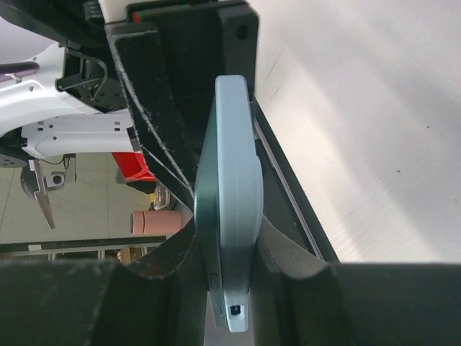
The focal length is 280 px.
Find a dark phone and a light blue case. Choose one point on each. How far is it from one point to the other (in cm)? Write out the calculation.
Dark phone: at (205, 216), depth ≈ 8.9 cm
Light blue case: at (238, 180), depth ≈ 8.0 cm
Difference in the image plane ≈ 1.5 cm
Depth difference = 8.9 − 8.0 = 0.9 cm
Straight-line distance = √(difference in the image plane² + depth difference²) = √(1.5² + 0.9²) = 1.7 cm
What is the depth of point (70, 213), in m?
2.542
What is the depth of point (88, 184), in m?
2.753
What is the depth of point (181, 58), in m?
0.143
